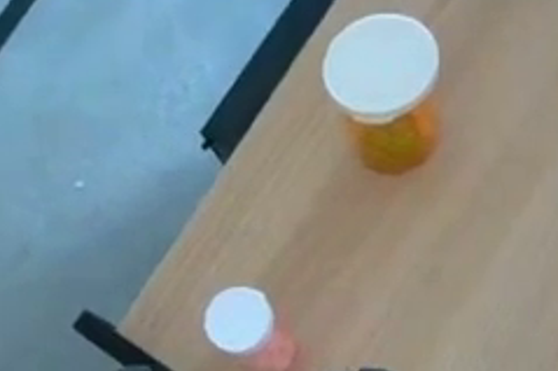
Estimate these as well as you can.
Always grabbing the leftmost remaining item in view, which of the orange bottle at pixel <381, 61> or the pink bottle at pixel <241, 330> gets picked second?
the orange bottle
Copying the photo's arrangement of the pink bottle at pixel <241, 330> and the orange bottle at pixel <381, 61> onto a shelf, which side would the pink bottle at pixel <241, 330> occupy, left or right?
left
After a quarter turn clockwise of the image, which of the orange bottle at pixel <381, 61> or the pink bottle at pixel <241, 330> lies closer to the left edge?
the pink bottle
